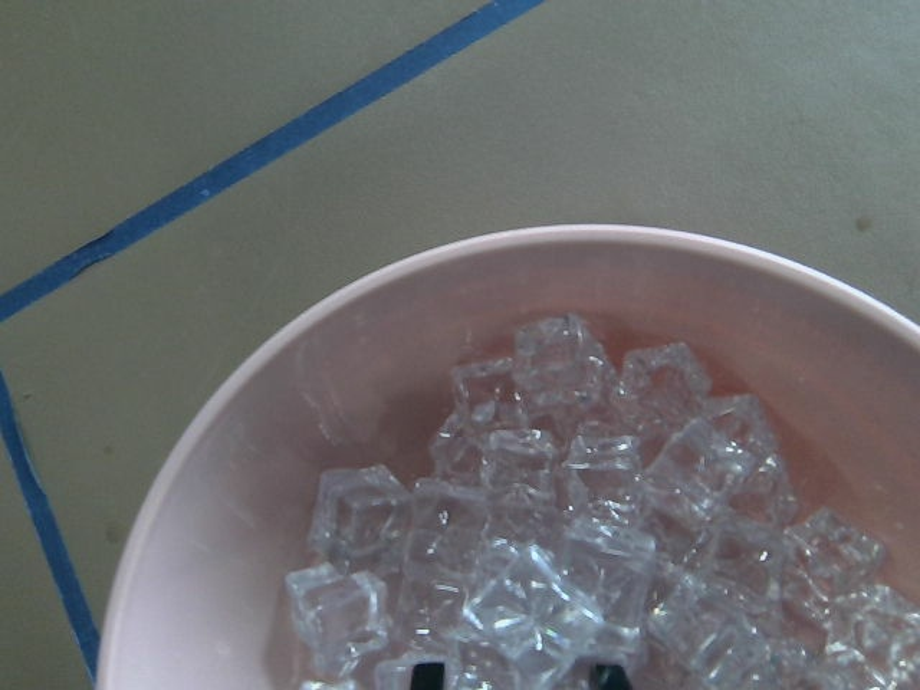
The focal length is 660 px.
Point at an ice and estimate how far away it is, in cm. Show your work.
Location: (339, 610)
Endpoints: (296, 628), (385, 609)
Size in the image = sqrt((385 - 296)**2 + (628 - 609)**2) = 91 px
Physical size ~ 2.7 cm
Depth = focal length * physical size / size in the image = 660 * 2.7 / 91 = 19.6 cm
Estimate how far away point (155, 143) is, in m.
0.26
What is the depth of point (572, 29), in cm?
23.4
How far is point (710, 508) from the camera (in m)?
0.17
